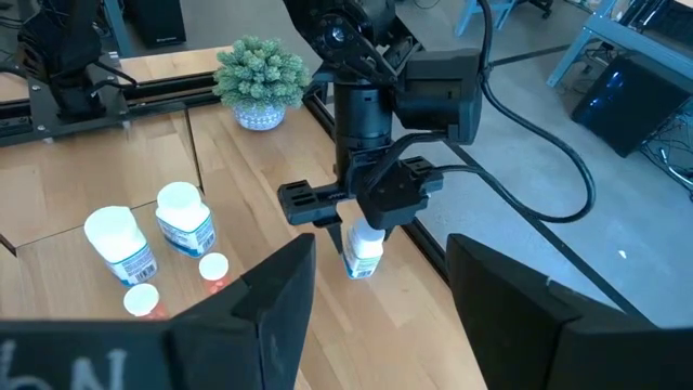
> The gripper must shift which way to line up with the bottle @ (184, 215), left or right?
left
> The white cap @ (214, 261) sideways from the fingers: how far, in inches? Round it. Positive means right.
-5
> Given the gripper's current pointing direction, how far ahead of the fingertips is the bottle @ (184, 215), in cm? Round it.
22
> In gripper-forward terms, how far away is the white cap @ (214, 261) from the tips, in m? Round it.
0.20
